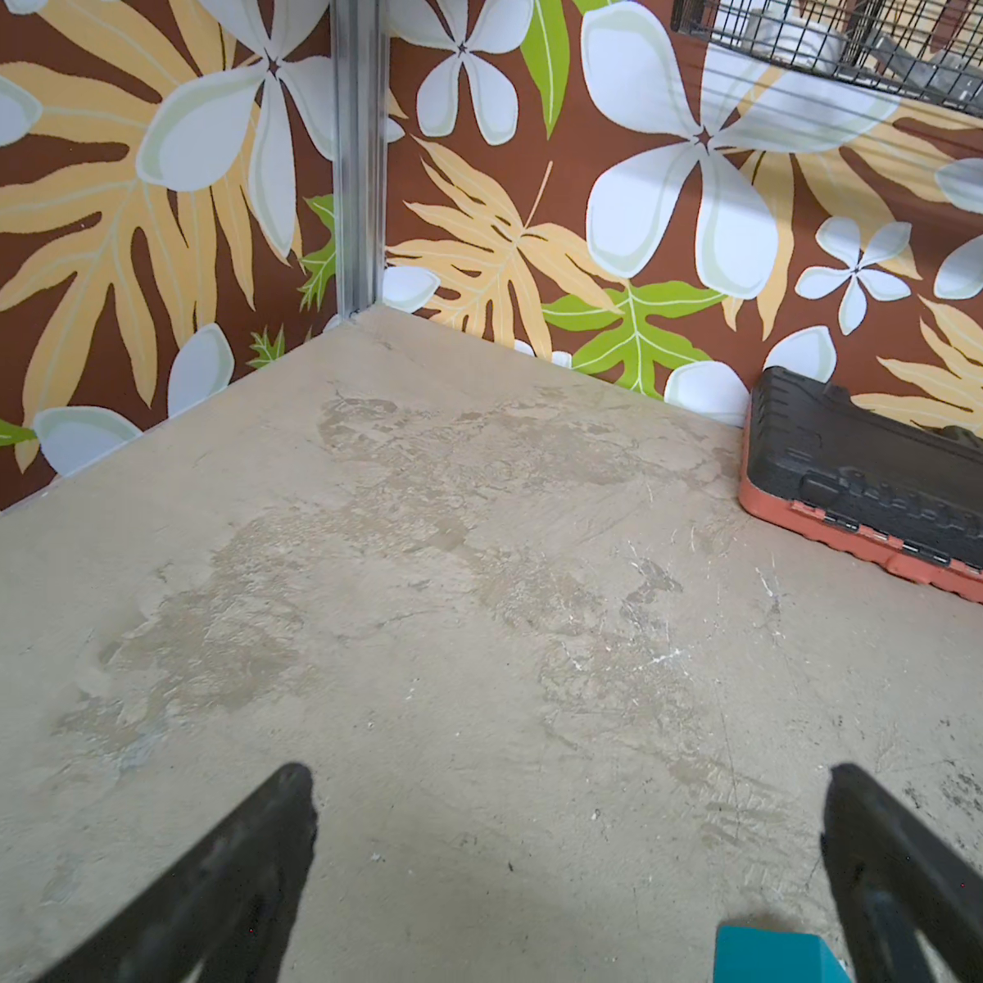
What's the left/right, up/down, in/out move that gets the jaws onto the teal block? A rough figure will do.
Answer:
3 in to the right, 6 in down, 2 in forward
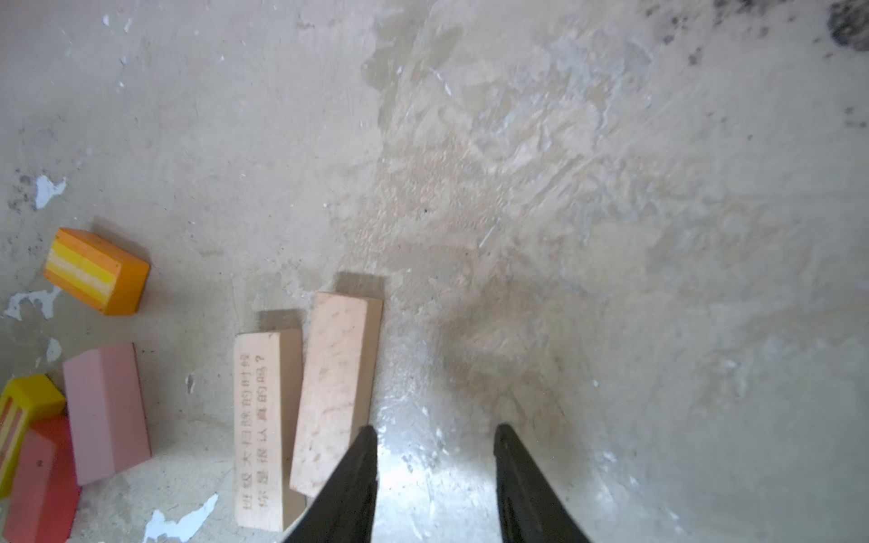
What's the left/right, up/down, in/out move that gets the jaws onto the orange block at (95, 270)? A rough figure will do.
Answer:
7 in to the left, 1 in up, 3 in forward
